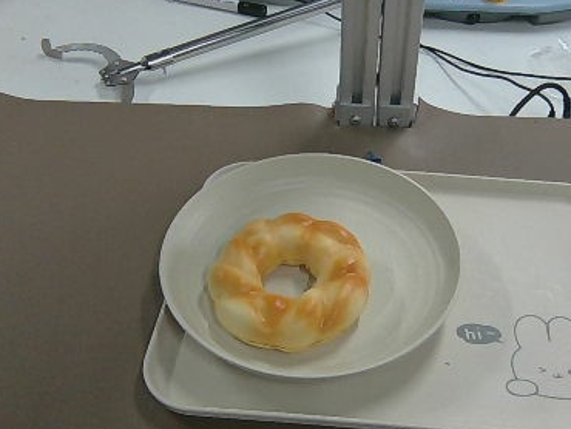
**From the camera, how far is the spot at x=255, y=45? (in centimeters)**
~92.5 cm

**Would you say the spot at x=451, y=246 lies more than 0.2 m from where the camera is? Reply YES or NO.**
YES

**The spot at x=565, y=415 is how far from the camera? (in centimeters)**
~41.2 cm

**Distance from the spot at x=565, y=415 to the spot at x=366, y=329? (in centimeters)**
~13.0 cm

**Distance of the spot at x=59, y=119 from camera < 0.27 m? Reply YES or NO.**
NO

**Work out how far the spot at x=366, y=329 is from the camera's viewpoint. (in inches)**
~18.0 in

